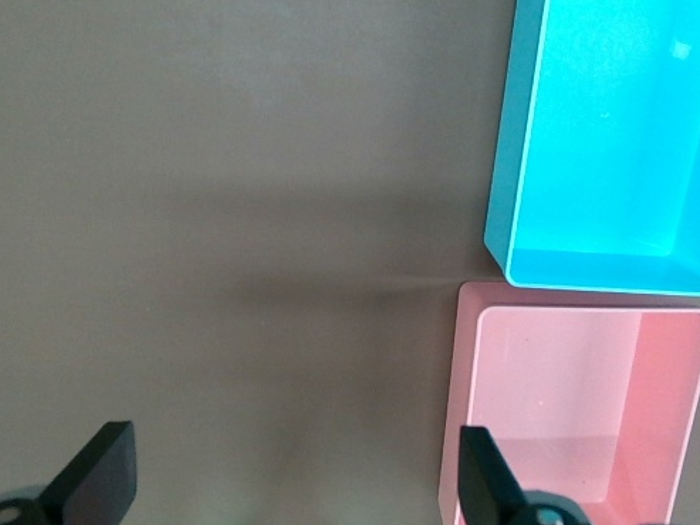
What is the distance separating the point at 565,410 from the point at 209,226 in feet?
1.563

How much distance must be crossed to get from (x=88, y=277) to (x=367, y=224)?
1.007 feet

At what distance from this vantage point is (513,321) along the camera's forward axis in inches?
25.09

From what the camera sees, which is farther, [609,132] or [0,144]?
[609,132]

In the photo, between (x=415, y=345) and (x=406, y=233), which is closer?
(x=406, y=233)

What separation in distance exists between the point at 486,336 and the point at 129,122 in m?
0.453

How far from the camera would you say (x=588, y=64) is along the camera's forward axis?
56.1 centimetres

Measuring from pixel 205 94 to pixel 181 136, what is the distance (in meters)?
0.050

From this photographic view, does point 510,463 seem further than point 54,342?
Yes

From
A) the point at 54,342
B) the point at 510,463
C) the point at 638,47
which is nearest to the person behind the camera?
the point at 638,47

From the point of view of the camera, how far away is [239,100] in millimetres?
547

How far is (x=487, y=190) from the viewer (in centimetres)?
59.3

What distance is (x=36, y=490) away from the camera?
661mm

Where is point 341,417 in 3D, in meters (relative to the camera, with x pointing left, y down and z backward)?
(0.010, 0.184, -0.661)

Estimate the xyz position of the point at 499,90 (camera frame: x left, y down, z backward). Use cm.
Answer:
(-15.4, -17.9, -56.3)

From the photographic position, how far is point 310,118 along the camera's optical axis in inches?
21.93

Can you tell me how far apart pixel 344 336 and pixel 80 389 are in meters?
0.309

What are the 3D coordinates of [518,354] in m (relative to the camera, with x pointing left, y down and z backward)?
(-0.197, 0.107, -0.650)

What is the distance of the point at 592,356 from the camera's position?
65.9 centimetres

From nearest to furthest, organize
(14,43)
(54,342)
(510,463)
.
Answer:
(14,43) < (54,342) < (510,463)

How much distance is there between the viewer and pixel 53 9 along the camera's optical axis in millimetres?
509

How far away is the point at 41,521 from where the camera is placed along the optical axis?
0.353 feet

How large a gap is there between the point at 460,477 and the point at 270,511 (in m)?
0.615
